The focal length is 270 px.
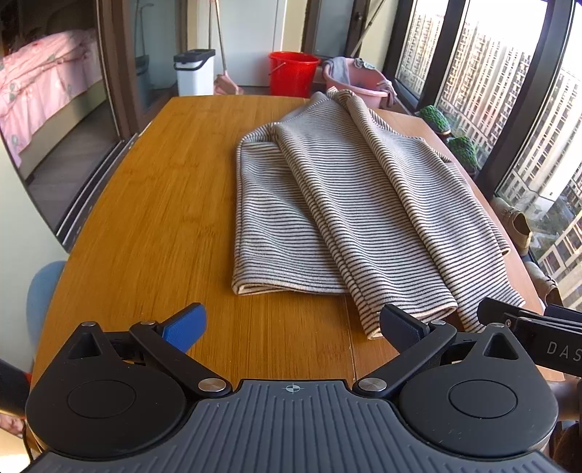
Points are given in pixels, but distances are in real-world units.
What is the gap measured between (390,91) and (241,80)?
42.23 inches

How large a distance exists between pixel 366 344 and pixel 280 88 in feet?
5.649

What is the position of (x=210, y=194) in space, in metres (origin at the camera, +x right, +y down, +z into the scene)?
(-0.098, -0.056, 0.318)

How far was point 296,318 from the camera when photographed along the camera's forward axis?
235 mm

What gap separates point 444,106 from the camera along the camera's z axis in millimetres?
1151

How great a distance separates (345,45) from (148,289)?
2.083m

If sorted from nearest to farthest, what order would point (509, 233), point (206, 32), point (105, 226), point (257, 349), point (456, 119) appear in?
point (257, 349), point (105, 226), point (509, 233), point (456, 119), point (206, 32)

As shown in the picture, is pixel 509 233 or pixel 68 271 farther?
pixel 509 233

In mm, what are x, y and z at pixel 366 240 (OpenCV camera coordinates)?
(79, 1, 275)

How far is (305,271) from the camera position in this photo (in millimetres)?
247

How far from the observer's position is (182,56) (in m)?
1.158

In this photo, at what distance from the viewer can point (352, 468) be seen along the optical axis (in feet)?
0.121

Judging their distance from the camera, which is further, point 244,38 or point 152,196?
point 244,38

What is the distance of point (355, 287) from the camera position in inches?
9.43

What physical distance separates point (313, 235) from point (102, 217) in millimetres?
256

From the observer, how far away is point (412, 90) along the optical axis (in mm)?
1482

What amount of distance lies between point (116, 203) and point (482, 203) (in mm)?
545

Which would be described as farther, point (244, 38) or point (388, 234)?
point (244, 38)

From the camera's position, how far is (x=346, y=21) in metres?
1.440

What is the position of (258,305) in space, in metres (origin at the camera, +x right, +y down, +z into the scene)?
(-0.030, 0.059, 0.238)

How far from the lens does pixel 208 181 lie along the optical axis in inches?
13.01

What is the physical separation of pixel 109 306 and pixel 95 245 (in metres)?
0.084

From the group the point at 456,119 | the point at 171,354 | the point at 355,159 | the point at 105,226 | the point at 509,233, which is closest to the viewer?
the point at 171,354
